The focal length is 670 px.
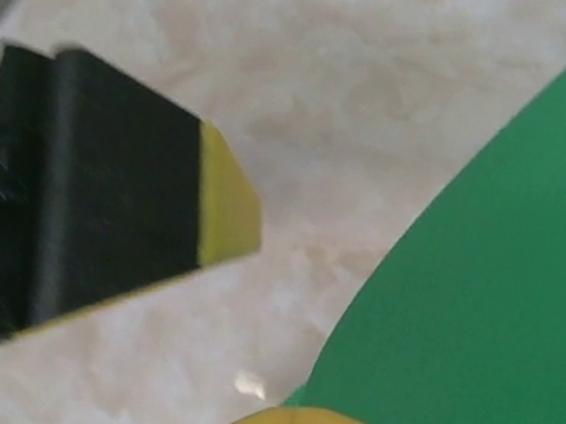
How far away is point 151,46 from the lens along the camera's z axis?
15.48 inches

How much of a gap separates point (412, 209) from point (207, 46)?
0.522 ft

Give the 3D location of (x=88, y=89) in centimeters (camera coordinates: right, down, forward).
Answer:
(-3.9, -2.5, 13.5)

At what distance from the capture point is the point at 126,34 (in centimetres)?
40.5

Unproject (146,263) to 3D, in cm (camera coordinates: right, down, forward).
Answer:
(-2.8, 1.0, 13.6)

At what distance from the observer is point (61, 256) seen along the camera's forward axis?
0.418 ft

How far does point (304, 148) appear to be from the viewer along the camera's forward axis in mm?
327

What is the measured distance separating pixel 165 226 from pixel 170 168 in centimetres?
1.2

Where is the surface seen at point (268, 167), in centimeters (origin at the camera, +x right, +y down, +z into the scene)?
(-0.7, -2.2, 33.1)

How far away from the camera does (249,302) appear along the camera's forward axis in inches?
12.13

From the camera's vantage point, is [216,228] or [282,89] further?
[282,89]

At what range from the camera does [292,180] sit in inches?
12.70

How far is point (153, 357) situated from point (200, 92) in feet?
0.470

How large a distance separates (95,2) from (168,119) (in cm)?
32.1

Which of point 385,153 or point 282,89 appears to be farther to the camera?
point 282,89

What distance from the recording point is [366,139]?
31.5 centimetres

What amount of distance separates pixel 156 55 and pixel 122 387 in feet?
0.619

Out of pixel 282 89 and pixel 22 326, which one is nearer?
pixel 22 326

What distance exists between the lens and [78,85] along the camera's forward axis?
133 mm

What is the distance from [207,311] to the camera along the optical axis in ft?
1.034

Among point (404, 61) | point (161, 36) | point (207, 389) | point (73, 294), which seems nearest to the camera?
point (73, 294)

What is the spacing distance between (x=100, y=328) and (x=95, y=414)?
0.041 meters

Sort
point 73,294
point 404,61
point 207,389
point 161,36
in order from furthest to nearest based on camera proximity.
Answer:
point 161,36 > point 404,61 > point 207,389 > point 73,294
